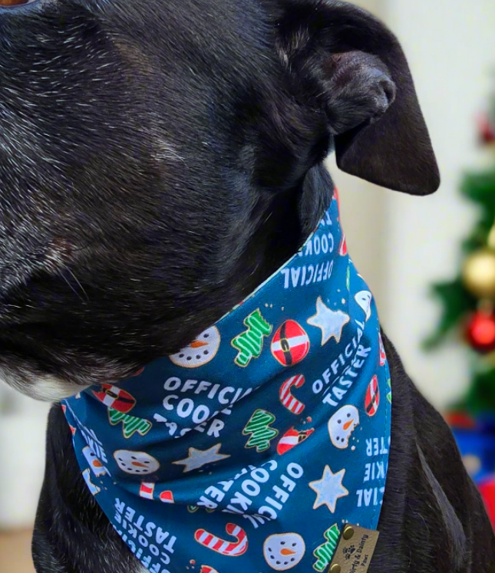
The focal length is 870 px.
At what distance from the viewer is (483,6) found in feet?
9.29

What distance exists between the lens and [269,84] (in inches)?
31.8

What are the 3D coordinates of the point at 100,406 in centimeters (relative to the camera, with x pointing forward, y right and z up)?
(82, -14, -11)

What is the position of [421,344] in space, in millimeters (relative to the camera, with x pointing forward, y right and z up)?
(2597, 527, -176)

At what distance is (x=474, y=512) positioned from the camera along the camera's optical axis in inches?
40.7

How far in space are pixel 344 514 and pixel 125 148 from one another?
39 centimetres

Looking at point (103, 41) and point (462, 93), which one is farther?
point (462, 93)

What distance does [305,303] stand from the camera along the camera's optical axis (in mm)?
810

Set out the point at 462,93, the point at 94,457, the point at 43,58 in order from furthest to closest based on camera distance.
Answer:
the point at 462,93
the point at 94,457
the point at 43,58

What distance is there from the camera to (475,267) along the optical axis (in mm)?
2278

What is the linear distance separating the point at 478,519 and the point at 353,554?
309 mm

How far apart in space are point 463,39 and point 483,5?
4.7 inches

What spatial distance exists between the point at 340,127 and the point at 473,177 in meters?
1.64

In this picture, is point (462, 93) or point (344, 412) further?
point (462, 93)

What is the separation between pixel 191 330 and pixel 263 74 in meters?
0.24

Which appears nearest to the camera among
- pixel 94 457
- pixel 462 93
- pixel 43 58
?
pixel 43 58

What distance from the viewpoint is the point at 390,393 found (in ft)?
2.90

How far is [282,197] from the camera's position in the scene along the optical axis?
0.86 metres

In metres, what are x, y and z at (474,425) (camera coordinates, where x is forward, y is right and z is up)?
(2.46, 0.65, -0.40)

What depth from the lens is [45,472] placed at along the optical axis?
93 cm

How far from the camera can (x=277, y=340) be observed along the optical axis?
793 mm

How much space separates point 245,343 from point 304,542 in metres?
0.20

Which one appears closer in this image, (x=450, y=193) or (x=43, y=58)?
(x=43, y=58)
